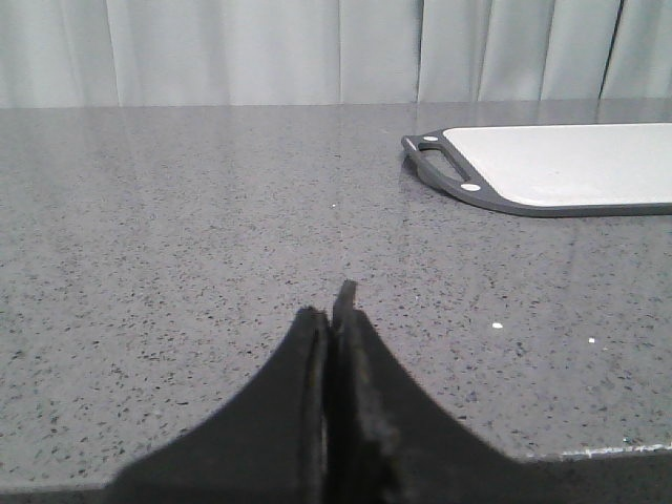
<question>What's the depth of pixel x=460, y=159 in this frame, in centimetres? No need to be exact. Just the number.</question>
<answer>49</answer>
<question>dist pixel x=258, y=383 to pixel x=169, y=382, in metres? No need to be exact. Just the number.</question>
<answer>0.16</answer>
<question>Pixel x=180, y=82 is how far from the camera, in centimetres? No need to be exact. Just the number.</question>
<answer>73</answer>
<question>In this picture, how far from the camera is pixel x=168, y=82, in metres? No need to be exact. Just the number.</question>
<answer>0.73</answer>
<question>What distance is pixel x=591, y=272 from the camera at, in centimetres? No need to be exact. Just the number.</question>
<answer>31</answer>
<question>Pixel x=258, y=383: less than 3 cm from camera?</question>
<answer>no</answer>
